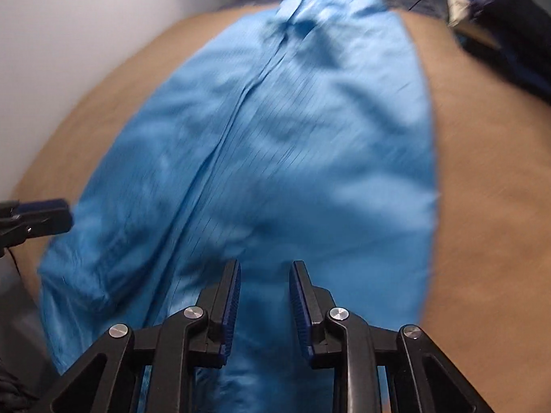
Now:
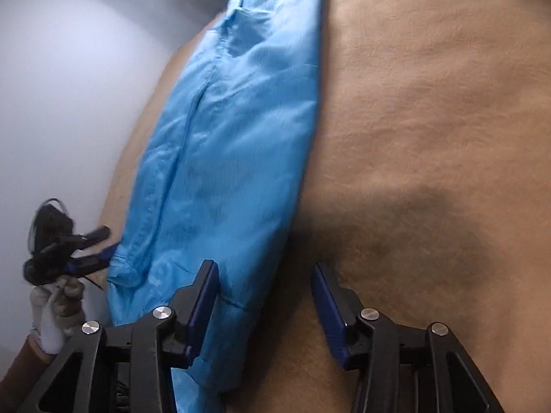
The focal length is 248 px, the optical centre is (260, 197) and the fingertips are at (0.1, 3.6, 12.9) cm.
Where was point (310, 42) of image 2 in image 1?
[430, 123]
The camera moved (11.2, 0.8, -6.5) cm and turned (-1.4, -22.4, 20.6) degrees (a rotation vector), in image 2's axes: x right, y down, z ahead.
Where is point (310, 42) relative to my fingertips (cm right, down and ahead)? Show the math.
Match in image 1: (430, 123)
Lens distortion: too large to triangulate
Depth by eye ≈ 16.6 cm
Right of the camera ≈ 4.0 cm
Down from the camera ≈ -12.3 cm
From the fingertips = (right, down, depth) - fingertips = (4.0, -12.3, 16.6) - (0.1, 3.6, 12.9) = (3.9, -15.9, 3.7) cm
Between the fingers? no
